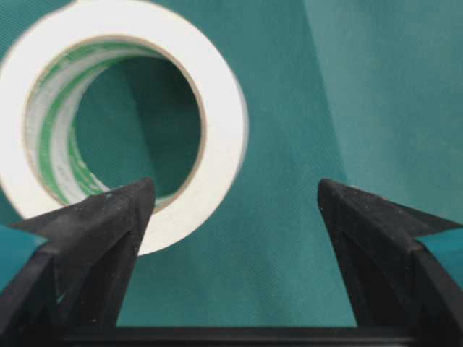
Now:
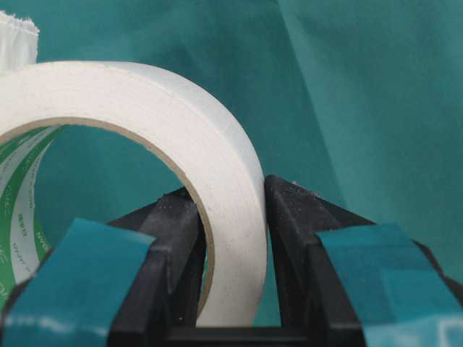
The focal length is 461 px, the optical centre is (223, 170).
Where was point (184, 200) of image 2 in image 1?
on the gripper
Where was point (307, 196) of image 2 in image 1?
on the gripper
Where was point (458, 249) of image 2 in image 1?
out of view
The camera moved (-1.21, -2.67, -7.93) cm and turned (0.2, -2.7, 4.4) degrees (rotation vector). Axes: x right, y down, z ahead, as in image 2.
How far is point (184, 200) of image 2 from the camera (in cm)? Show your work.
Same point in image 1: it moves with the camera, so can't triangulate
Depth by eye ~ 12.1 cm
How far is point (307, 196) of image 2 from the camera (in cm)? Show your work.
Same point in image 1: it moves with the camera, so can't triangulate
Depth by eye ~ 12.1 cm
